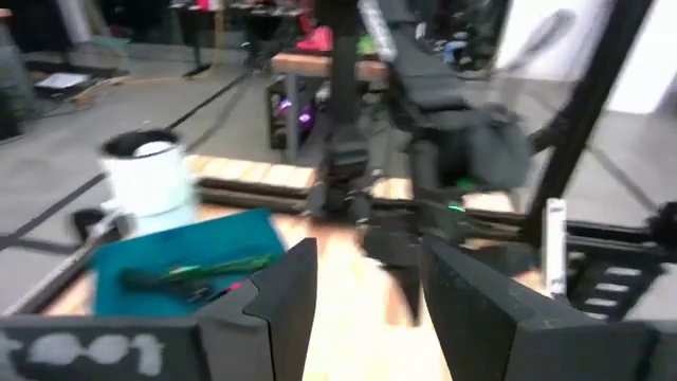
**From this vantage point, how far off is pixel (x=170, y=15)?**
~4179 millimeters

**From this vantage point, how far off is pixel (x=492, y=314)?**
~65 millimeters

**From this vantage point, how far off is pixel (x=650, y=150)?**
~3131 millimeters

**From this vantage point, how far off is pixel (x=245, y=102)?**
~3543 millimeters

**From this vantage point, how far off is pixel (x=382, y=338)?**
~462 millimeters

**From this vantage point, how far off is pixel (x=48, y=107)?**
~3236 millimeters

